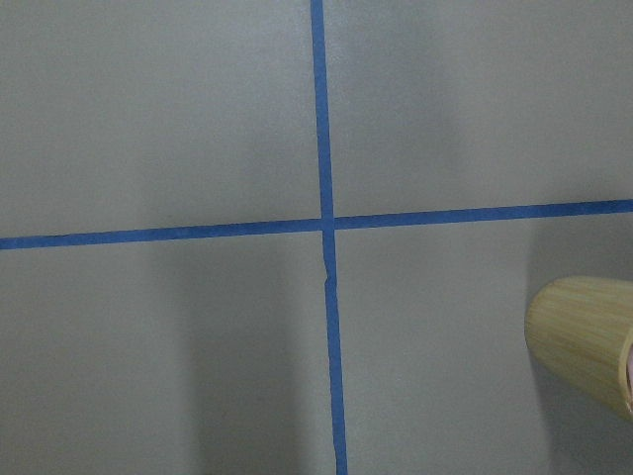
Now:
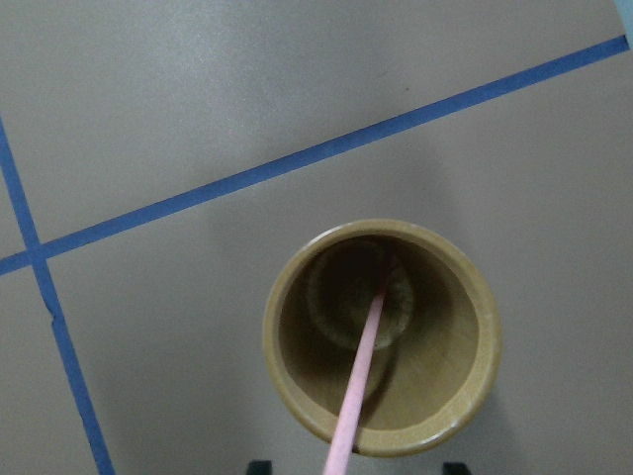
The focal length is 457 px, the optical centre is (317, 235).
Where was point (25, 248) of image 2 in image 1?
[320, 217]
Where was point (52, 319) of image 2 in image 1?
[327, 277]
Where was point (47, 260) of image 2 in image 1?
[336, 231]
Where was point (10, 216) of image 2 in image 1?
[315, 189]
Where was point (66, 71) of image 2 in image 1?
[391, 90]
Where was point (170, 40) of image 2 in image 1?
[480, 88]
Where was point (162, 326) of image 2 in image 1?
[411, 307]
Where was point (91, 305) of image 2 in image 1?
[360, 275]
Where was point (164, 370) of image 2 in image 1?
[403, 341]
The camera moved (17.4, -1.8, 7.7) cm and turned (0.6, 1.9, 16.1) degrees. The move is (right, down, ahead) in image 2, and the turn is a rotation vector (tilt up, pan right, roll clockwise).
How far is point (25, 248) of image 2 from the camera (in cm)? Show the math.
Match in image 1: (320, 217)
Lens distortion: small
Without the rotation = (320, 217) rotated by (-0.6, -1.9, -16.1) degrees = (301, 224)
Disparity in x = 301 − 25 = 276 px
Pixels from centre = 301 − 317 = -16 px
Depth = (focal length × move right − pixels from centre × move ahead) / disparity = (457 × 17.4 − (-16) × 7.7) / 276 = (7951.8 − (-123.2)) / 276 = 8075 / 276 = 29.3 cm
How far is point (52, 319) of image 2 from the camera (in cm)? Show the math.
Match in image 1: (327, 277)
Lens distortion: small
Without the rotation = (327, 277) rotated by (-0.6, -1.9, -16.1) degrees = (324, 279)
Disparity in x = 324 − 52 = 272 px
Pixels from centre = 324 − 317 = 7 px
Depth = (focal length × move right − pixels from centre × move ahead) / disparity = (457 × 17.4 − 7 × 7.7) / 272 = (7951.8 − 53.9) / 272 = 7897.9 / 272 = 29.0 cm
